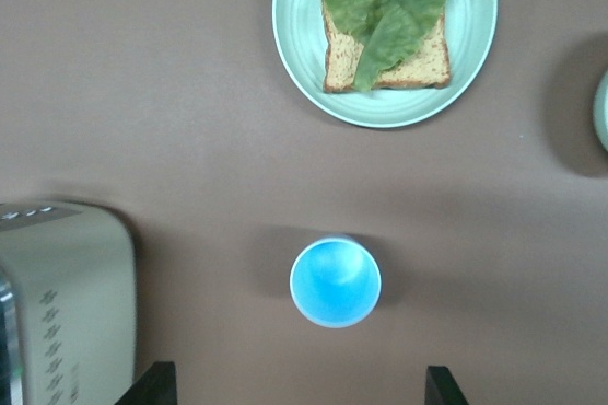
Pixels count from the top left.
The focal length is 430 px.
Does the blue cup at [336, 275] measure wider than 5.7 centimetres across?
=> Yes
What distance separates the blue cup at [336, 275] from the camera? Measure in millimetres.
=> 436
